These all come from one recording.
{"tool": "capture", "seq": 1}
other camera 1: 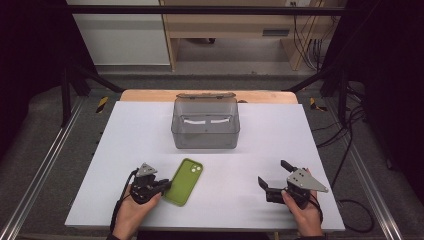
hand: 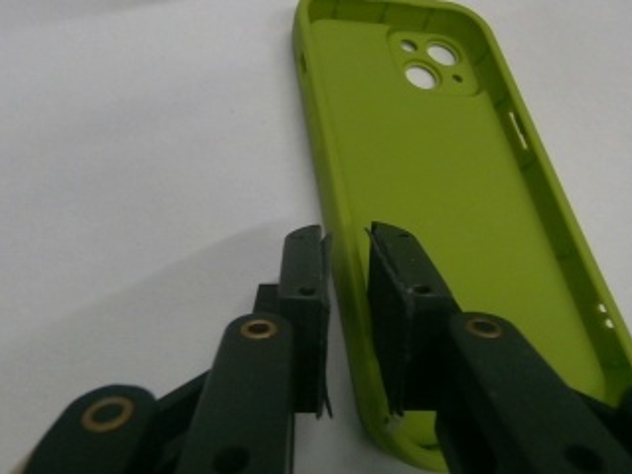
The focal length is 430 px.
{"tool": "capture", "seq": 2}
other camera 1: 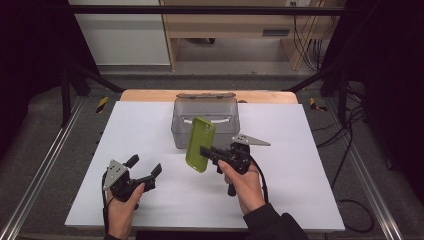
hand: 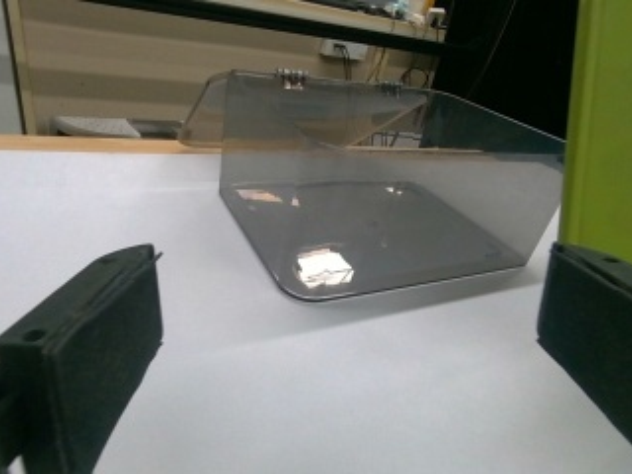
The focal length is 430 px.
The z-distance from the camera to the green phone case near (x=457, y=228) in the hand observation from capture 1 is 4.9 inches.
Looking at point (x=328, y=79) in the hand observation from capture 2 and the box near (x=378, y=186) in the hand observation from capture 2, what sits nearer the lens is the box near (x=378, y=186) in the hand observation from capture 2.
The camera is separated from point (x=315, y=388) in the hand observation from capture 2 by 8.0 inches.
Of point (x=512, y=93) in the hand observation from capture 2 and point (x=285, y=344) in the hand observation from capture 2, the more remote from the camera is point (x=512, y=93) in the hand observation from capture 2.
